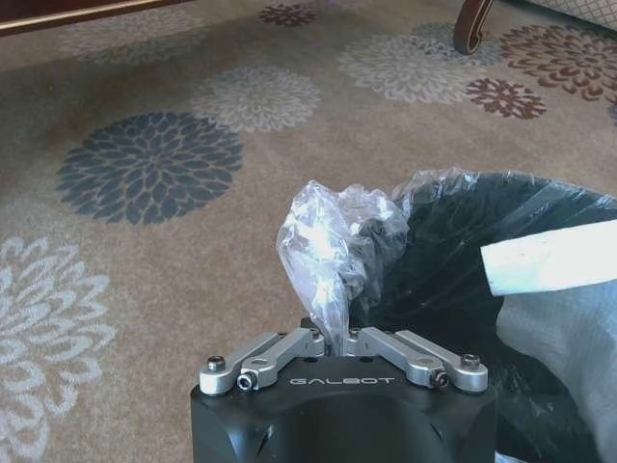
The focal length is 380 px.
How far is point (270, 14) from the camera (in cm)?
136.6
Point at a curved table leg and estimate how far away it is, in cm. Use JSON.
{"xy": [472, 16], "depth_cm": 112.3}
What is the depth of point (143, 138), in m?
0.858
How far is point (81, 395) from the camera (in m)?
0.495
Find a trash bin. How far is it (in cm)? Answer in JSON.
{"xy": [425, 285], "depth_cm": 23.8}
